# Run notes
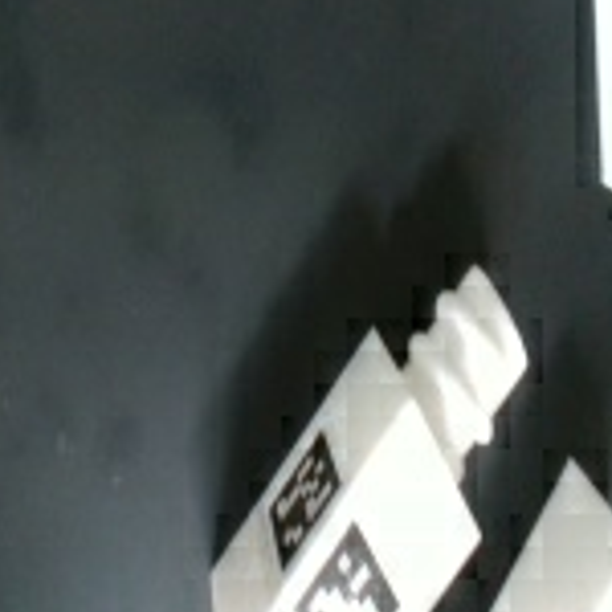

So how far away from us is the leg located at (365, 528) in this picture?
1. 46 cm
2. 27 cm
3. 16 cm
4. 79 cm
3.
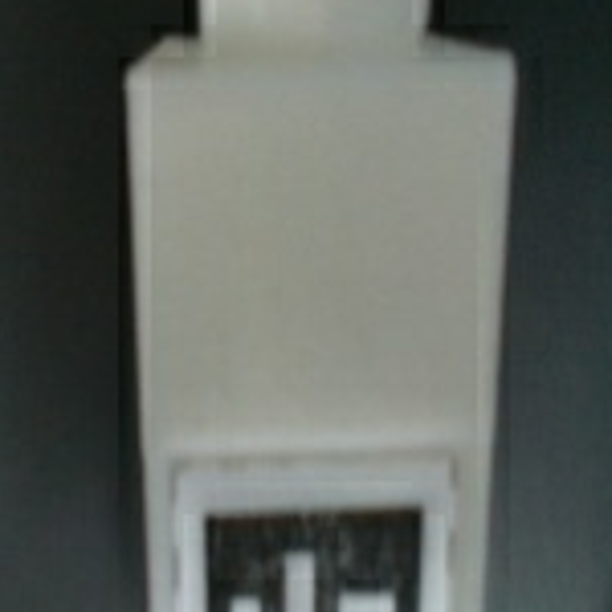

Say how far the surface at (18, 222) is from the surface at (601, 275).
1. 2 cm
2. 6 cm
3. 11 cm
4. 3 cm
3.
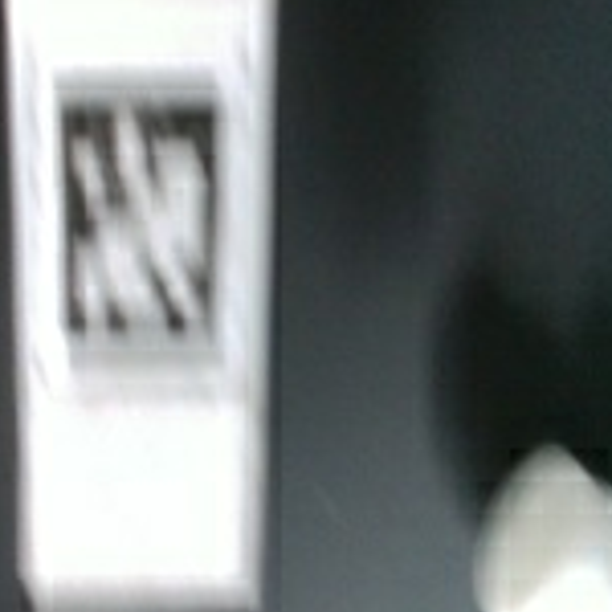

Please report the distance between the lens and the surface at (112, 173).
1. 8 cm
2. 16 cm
1.
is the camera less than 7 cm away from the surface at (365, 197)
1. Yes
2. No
2.
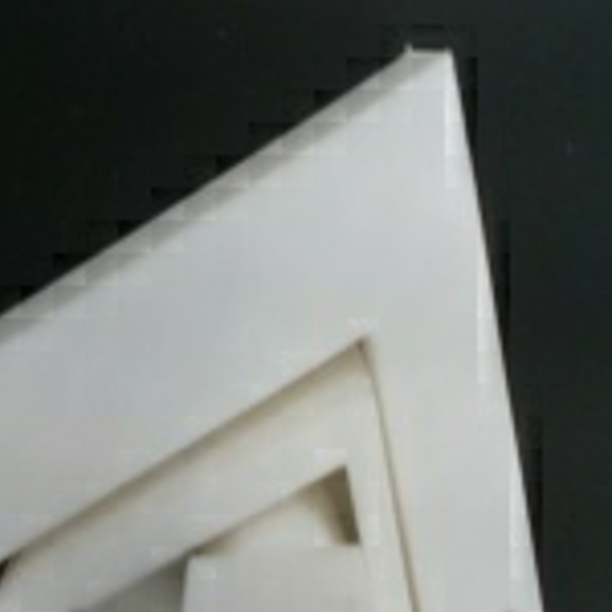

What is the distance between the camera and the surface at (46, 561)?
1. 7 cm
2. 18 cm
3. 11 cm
3.
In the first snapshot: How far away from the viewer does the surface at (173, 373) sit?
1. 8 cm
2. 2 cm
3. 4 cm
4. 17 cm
4.
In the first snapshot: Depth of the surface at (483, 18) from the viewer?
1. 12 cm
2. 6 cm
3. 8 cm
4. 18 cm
4.
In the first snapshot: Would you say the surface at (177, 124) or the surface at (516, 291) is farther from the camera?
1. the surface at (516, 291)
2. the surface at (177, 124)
1.
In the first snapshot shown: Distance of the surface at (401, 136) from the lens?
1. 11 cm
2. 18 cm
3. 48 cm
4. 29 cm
2.
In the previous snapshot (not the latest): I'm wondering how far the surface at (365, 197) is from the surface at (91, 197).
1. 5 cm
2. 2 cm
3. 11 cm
1.
